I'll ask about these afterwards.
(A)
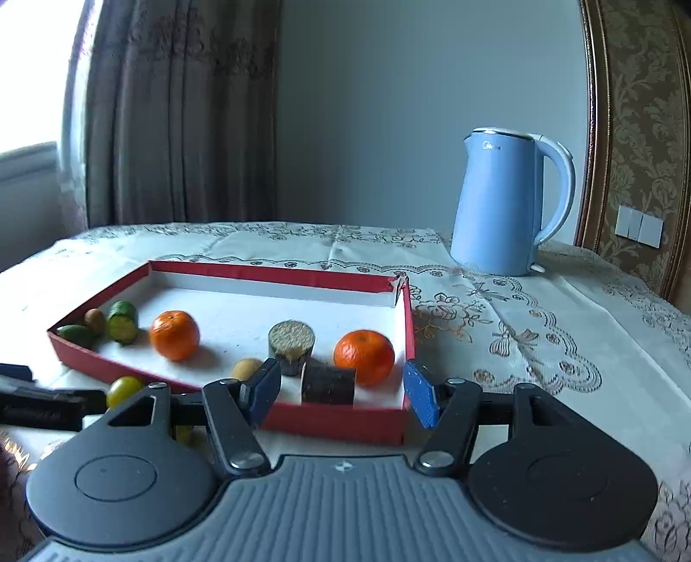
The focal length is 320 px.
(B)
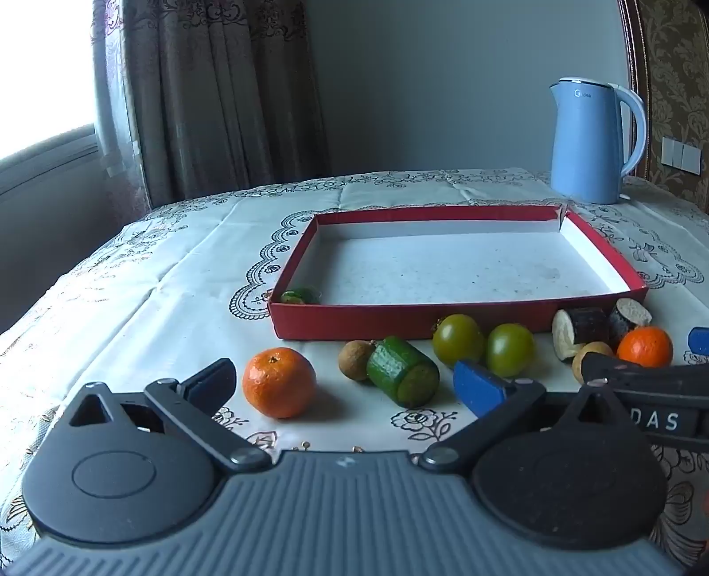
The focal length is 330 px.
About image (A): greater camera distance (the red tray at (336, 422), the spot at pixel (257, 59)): The spot at pixel (257, 59)
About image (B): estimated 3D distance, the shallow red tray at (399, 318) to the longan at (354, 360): 4.5cm
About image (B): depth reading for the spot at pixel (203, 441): 6.5cm
